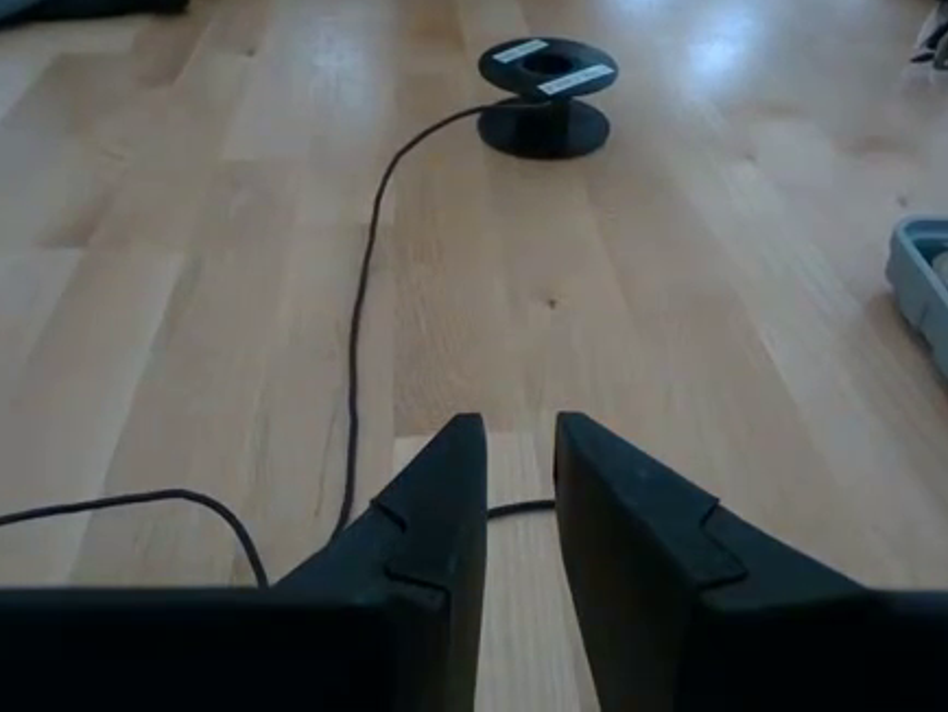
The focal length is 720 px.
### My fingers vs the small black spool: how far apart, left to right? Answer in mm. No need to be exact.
34 millimetres to the right

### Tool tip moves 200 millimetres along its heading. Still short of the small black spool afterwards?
yes

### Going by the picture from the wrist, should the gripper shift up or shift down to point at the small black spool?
up

